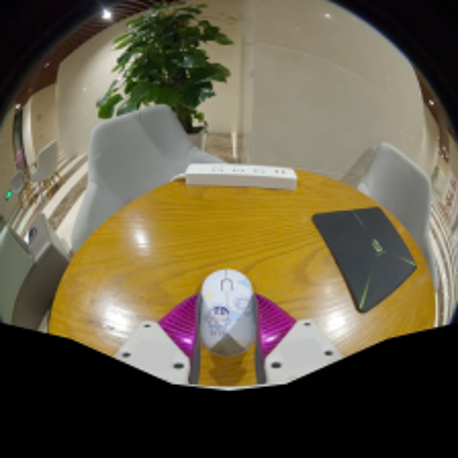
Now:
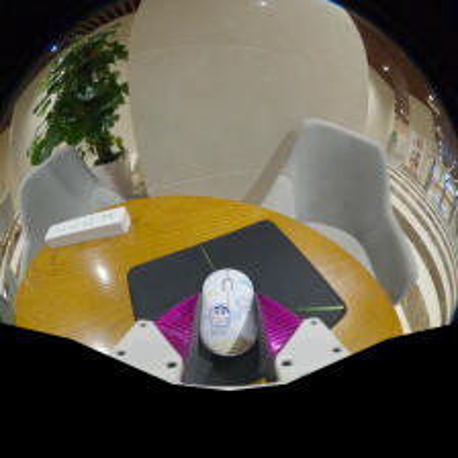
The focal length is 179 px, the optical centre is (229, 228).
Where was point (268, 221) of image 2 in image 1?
[379, 209]
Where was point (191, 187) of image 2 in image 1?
hidden
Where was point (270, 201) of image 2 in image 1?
hidden
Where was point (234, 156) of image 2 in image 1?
[326, 157]
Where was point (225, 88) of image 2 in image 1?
[331, 101]
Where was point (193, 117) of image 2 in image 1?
[304, 116]
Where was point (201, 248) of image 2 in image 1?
[352, 213]
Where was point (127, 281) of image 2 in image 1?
[312, 222]
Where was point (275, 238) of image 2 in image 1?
[384, 219]
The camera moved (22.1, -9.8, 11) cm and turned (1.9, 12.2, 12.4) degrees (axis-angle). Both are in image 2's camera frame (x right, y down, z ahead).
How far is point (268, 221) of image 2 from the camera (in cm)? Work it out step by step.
Match in image 1: (379, 209)
Lens distortion: too large to triangulate
Depth: about 29.8 cm
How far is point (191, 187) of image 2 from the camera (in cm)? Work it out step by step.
Match in image 1: hidden, so can't triangulate
Depth: about 79.7 cm
